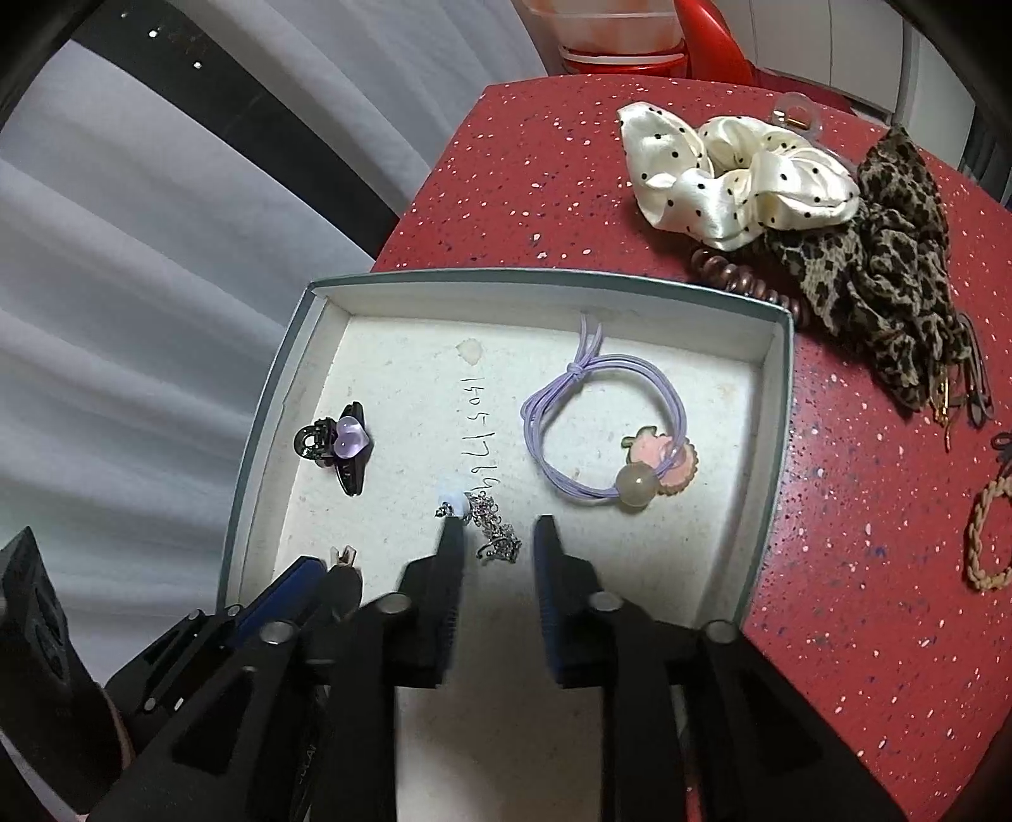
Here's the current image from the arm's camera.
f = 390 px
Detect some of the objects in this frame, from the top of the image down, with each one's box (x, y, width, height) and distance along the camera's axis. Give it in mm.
white polka dot scrunchie: [619, 102, 241, 149]; 99 mm
brown spiral hair tie: [690, 247, 121, 82]; 115 mm
white cardboard box: [219, 269, 574, 553]; 166 mm
purple hair tie: [521, 315, 170, 193]; 111 mm
black hair claw clip: [293, 402, 80, 94]; 159 mm
silver chain jewelry: [435, 490, 87, 73]; 136 mm

